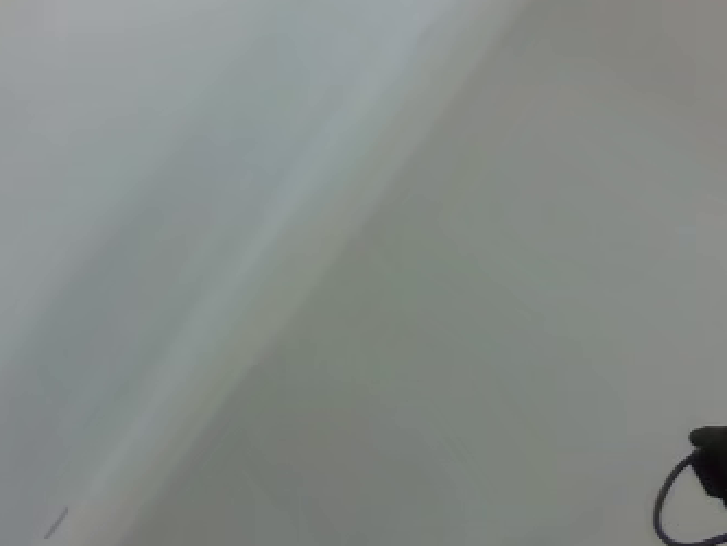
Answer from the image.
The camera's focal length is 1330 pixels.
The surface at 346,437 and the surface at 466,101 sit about 44 centimeters from each other.
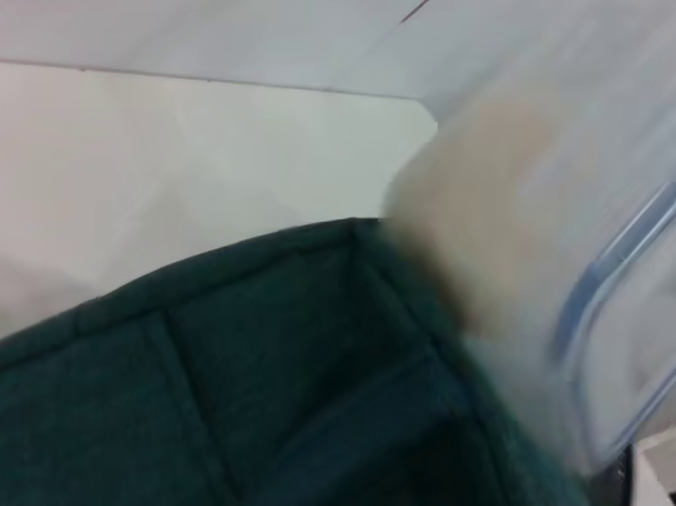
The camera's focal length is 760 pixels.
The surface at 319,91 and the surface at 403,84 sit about 13 centimeters from each other.
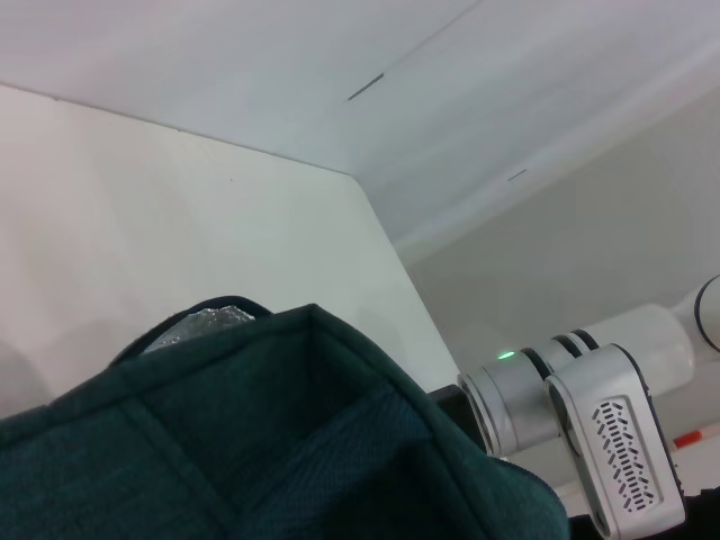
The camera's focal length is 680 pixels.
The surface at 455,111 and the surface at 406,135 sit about 7 centimeters from each other.
